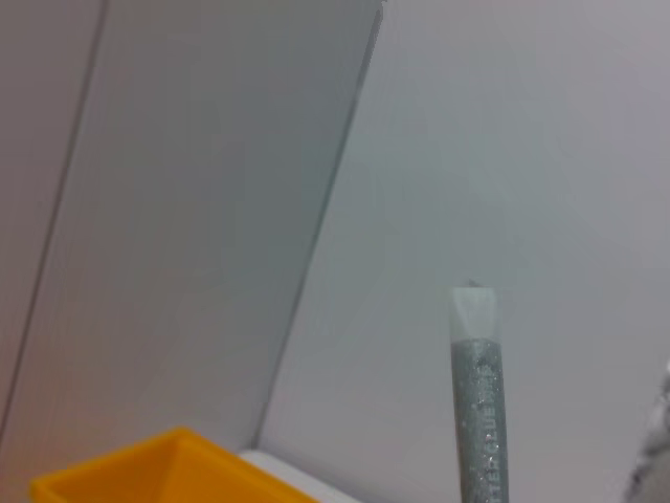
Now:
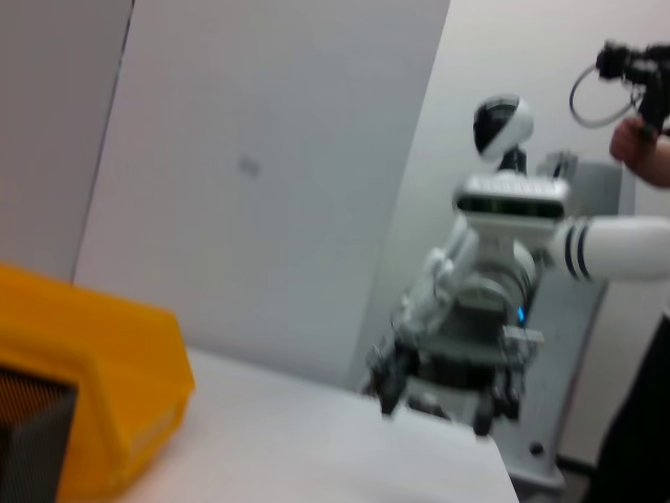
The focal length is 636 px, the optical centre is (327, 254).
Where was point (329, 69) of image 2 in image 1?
[607, 188]
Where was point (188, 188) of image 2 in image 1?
[415, 321]
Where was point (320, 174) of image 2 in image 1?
[587, 319]
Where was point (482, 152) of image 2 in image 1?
out of view
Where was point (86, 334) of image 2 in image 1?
out of view
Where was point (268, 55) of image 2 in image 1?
[527, 169]
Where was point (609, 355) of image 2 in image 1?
out of view
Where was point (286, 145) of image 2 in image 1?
[542, 279]
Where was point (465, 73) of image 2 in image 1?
out of view
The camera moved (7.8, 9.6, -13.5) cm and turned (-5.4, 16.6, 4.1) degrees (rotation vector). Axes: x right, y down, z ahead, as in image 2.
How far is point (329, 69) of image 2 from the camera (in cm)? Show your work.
In image 1: (607, 188)
Lens distortion: small
Without the rotation = (607, 188) rotated by (5.4, -16.6, -4.1) degrees = (402, 121)
Parallax in x = 402 - 329 = 73 px
Pixels from centre = 402 - 327 = 75 px
Depth = (focal length × move right - pixels from centre × move ahead) / parallax = (636 × 7.8 - 75 × (-13.5)) / 73 = (4960.8 - (-1012.5)) / 73 = 5973.3 / 73 = 81.8 cm
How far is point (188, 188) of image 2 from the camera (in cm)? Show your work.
In image 1: (415, 321)
Lens distortion: small
Without the rotation = (415, 321) rotated by (5.4, -16.6, -4.1) degrees = (232, 261)
Parallax in y = 261 - 188 = 73 px
Pixels from centre = 261 - 254 = 7 px
Depth = (focal length × move down - pixels from centre × move ahead) / parallax = (636 × 9.6 - 7 × (-13.5)) / 73 = (6105.6 - (-94.5)) / 73 = 6200.1 / 73 = 84.9 cm
